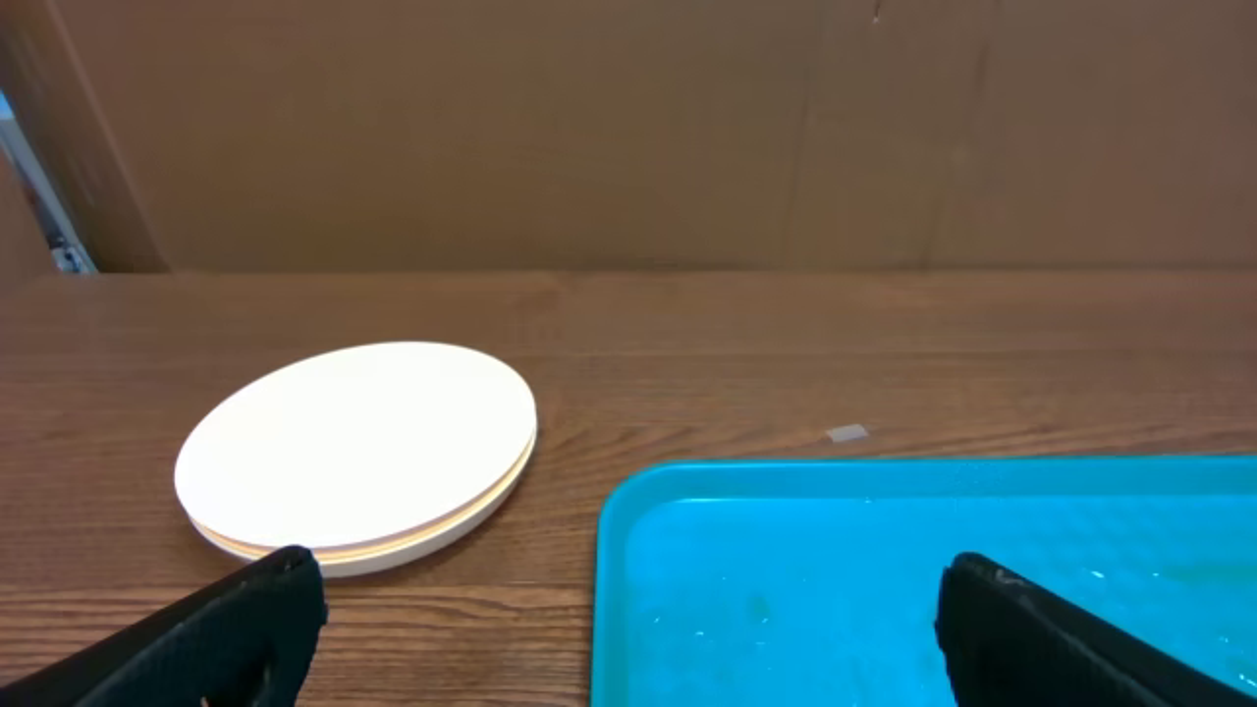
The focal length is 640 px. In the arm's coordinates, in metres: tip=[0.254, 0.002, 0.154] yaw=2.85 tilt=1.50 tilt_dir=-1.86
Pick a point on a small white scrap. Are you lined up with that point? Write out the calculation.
Small white scrap: pixel (849, 433)
Going straight down, the gripper lands: below the image
Error right in the image ~ 0.139 m
Error up in the image ~ 0.257 m
Image right, in the arm's axes = (cos(yaw), sin(yaw)) = (cos(2.85), sin(2.85)) = (-0.958, 0.287)
Image up, in the arm's axes = (-sin(yaw), cos(yaw)) = (-0.287, -0.958)
Move = error right * image right + error up * image up = 0.139 * (-0.958, 0.287) + 0.257 * (-0.287, -0.958) = (-0.207, -0.206) m
New position = tip + move = (0.254, 0.002) + (-0.207, -0.206) = (0.047, -0.204) m
Distance to move = sqrt((-0.207)**2 + (-0.206)**2) = 0.292 m
Lined up (within 0.02 m)? 0.292 >= 0.02, so no
